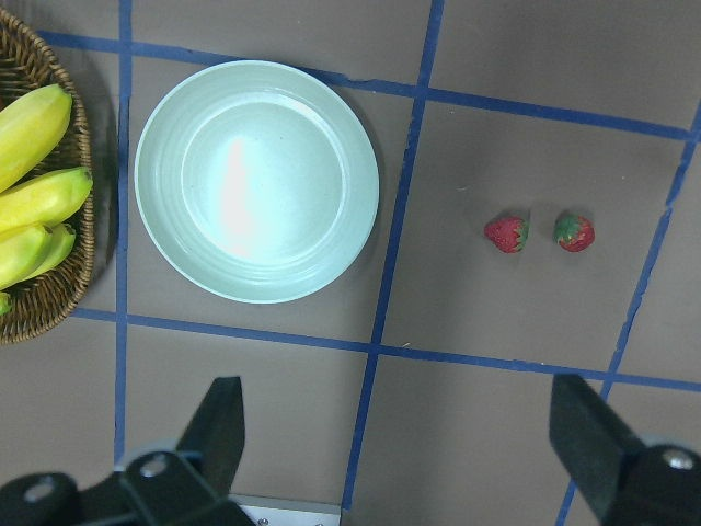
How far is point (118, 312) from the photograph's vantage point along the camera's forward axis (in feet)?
1.54

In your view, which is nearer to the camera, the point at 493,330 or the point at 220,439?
the point at 220,439

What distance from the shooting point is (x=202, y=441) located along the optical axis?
110mm

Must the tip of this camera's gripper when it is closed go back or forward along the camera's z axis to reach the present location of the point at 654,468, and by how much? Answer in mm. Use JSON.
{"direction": "back", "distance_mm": 62}

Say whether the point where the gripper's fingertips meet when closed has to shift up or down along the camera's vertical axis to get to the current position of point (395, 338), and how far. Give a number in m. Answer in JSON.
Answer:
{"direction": "down", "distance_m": 0.034}

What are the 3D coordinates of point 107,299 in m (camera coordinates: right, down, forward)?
(-0.228, 0.035, 0.466)

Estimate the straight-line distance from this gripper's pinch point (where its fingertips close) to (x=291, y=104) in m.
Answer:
0.31

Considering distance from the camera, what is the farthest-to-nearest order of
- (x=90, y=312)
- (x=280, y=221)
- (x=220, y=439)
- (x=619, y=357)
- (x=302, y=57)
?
(x=619, y=357) → (x=90, y=312) → (x=280, y=221) → (x=302, y=57) → (x=220, y=439)

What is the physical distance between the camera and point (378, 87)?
416mm

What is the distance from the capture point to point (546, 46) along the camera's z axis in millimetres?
410

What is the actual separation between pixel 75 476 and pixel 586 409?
56.4 centimetres

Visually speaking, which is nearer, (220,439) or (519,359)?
(220,439)

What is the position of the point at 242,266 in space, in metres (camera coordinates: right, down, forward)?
(-0.102, 0.005, 0.448)

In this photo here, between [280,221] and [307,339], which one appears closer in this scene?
[280,221]

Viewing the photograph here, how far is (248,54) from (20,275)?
0.24 meters

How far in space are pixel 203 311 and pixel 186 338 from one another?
32 millimetres

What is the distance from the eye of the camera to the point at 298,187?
0.43 metres

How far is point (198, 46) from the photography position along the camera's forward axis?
40.2cm

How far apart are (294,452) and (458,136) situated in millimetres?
348

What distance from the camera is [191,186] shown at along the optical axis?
0.43 m

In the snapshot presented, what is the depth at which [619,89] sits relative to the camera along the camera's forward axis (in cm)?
42.2

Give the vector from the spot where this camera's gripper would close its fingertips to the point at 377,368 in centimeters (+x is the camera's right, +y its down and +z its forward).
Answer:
(0.6, 6.5, 33.7)

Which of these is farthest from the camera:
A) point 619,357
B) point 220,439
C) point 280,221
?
point 619,357

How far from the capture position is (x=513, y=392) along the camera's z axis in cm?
51.0

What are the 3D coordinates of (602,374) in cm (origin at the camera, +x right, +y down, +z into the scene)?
(24.1, 11.1, 50.6)

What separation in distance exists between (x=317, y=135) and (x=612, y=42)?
249mm

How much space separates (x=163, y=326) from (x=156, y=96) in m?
0.20
